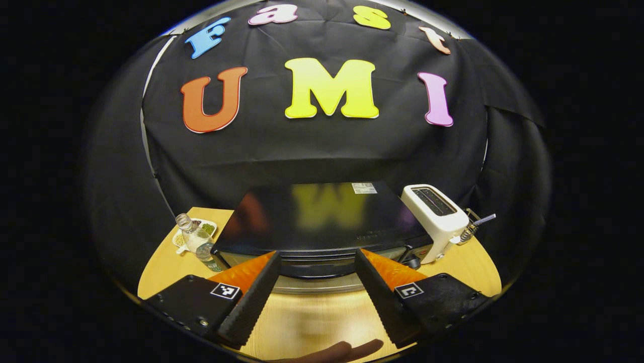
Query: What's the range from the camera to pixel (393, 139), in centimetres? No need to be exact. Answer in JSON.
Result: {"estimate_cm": 53}
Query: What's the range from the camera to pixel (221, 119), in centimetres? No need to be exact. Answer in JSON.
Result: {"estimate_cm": 46}
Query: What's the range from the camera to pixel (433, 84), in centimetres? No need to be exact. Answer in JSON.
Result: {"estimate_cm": 40}
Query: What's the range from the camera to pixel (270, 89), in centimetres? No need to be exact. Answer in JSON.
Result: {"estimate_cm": 44}
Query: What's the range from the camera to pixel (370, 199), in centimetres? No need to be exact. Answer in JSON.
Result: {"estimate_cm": 28}
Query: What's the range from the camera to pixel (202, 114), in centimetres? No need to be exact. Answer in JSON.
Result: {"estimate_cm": 44}
